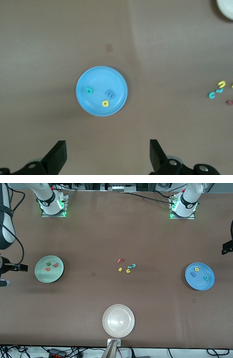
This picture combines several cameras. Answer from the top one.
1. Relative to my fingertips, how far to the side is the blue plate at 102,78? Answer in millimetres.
Left by 50 millimetres
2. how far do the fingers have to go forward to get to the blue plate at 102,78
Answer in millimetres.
401 millimetres
